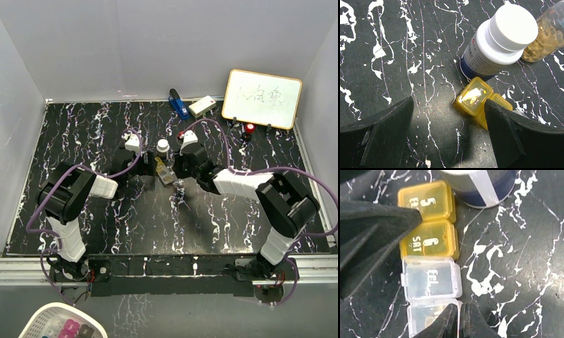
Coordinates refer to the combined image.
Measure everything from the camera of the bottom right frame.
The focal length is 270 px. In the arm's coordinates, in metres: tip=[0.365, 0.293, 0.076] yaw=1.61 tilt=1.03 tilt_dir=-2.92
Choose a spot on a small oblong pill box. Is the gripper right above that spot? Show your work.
Small oblong pill box: pixel (431, 258)
Going straight down, the gripper lands at: (481, 309)
Gap right in the picture ≈ -0.030 m
Gap up in the picture ≈ 0.036 m
Picture right, in the arm's axes = (cos(yaw), sin(yaw)) = (cos(1.61), sin(1.61)) = (-0.039, 0.999)
Picture up, in the arm's axes = (-sin(yaw), cos(yaw)) = (-0.999, -0.039)
Move = gap right × picture right + gap up × picture up = -0.030 × (-0.039, 0.999) + 0.036 × (-0.999, -0.039) = (-0.035, -0.031) m
New position = tip + move = (0.365, 0.293) + (-0.035, -0.031) = (0.330, 0.262) m
Distance to move = √((-0.035)² + (-0.031)²) = 0.047 m
Lined up (within 0.02 m)? 0.047 ≥ 0.02, so no
